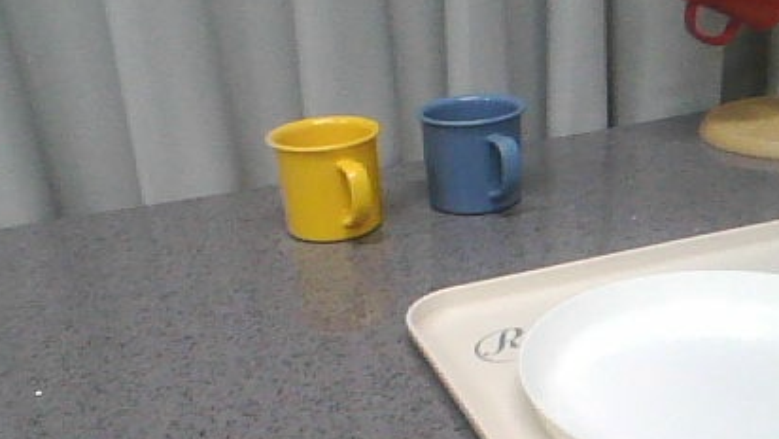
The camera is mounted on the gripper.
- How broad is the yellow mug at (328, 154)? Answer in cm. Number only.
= 6.7
